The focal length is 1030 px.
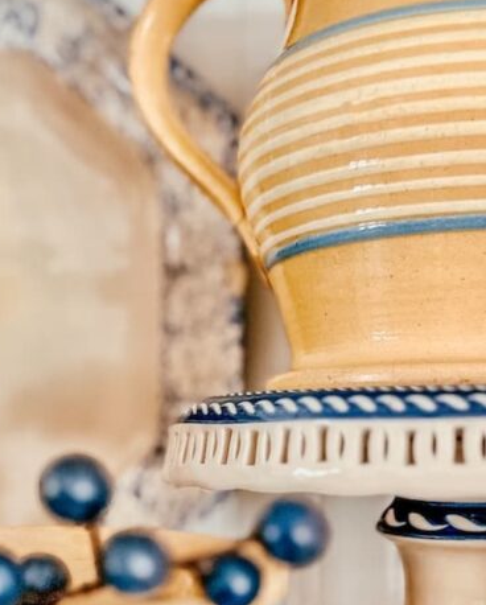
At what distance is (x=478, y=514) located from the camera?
372 mm

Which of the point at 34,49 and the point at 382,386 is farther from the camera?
the point at 34,49

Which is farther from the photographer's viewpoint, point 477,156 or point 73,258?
point 73,258

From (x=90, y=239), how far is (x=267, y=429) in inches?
11.4

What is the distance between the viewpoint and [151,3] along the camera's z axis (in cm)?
44

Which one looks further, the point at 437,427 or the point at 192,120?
the point at 192,120

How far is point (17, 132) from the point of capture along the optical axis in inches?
23.2

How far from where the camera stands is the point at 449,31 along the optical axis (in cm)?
33

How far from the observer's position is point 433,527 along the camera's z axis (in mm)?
374

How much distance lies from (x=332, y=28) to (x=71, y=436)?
0.92 ft

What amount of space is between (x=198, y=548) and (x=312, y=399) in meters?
0.07

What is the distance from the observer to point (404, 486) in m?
0.28

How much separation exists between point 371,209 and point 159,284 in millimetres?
233

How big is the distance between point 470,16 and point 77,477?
189 millimetres

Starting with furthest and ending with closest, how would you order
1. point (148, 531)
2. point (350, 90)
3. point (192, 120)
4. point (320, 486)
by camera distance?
point (192, 120)
point (350, 90)
point (320, 486)
point (148, 531)

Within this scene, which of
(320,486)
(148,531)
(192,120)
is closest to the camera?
(148,531)

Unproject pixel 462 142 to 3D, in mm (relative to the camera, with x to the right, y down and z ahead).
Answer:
(68, -49, 325)

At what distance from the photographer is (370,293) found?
343 mm

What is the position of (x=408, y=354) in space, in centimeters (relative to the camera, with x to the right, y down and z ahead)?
(5, 2, 33)

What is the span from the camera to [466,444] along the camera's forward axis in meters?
0.28

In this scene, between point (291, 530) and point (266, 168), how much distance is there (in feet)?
0.55

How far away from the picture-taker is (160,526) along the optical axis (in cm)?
54

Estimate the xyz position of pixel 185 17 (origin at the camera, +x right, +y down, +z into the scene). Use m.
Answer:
(-0.02, -0.12, 0.45)
